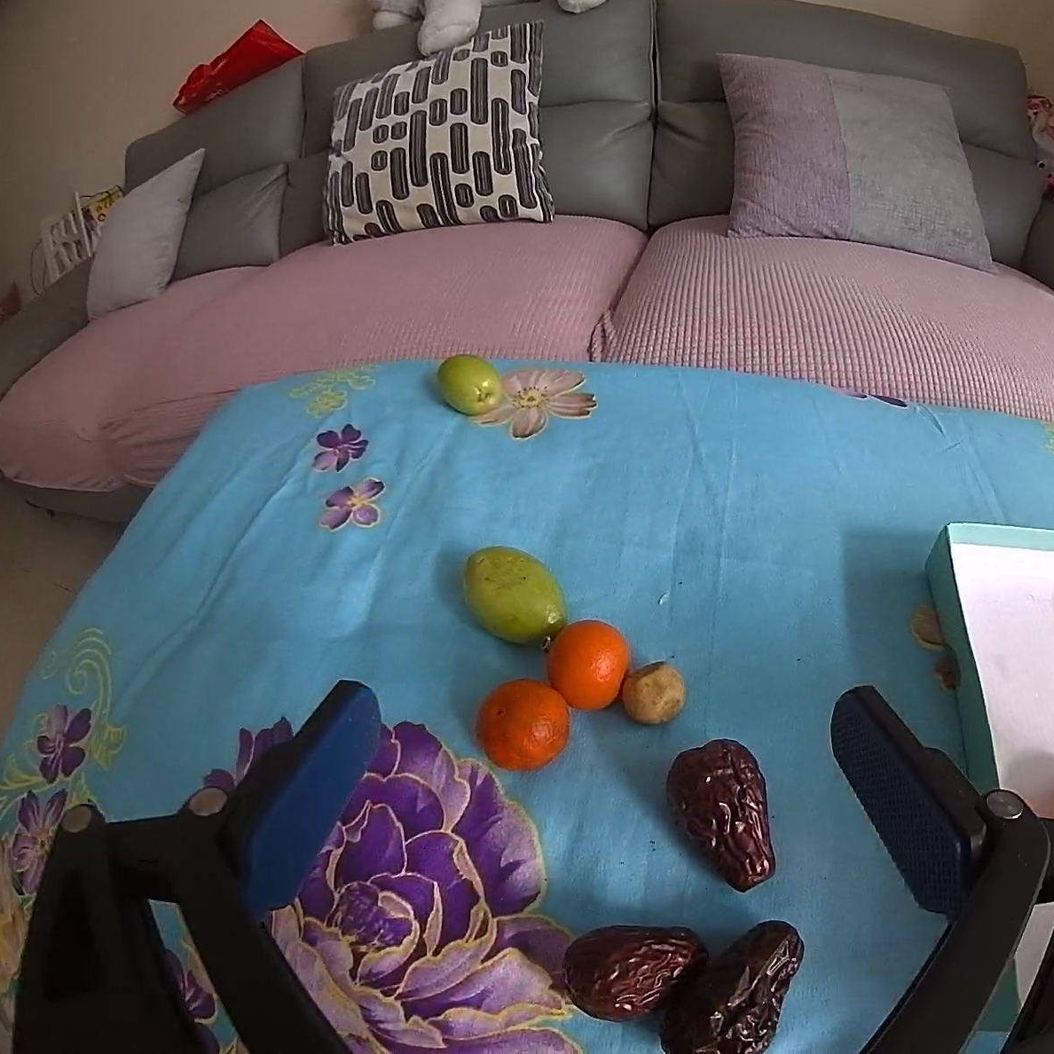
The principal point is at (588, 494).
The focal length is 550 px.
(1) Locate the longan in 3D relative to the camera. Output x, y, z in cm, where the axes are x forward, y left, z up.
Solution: 19.7, -2.0, -6.2
